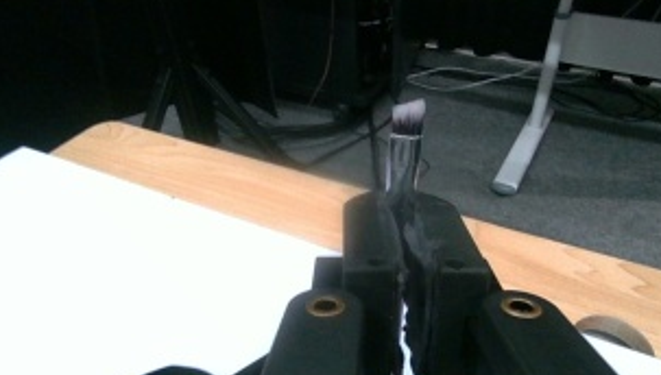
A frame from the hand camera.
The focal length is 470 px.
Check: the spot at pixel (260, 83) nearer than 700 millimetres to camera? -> no
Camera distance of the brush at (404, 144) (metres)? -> around 0.097 metres
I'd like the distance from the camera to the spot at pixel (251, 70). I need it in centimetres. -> around 143.7 centimetres
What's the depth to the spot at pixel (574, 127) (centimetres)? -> around 155.1 centimetres
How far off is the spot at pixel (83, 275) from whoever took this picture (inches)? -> around 13.5 inches
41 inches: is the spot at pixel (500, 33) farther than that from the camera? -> yes
